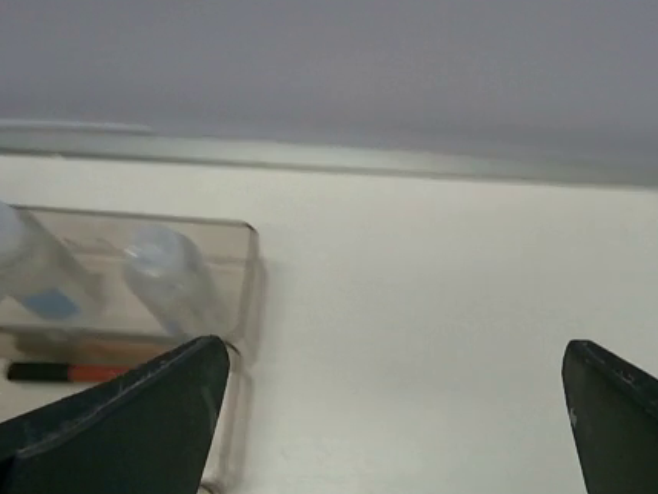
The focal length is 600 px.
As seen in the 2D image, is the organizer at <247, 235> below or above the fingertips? The organizer at <247, 235> appears above the fingertips in the 2D image.
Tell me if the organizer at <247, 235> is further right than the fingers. no
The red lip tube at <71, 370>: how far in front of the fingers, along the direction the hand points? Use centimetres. 11.1 centimetres in the pointing direction.
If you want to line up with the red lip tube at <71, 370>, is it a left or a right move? I'd say left.
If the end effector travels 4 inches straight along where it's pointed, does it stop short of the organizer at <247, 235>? yes
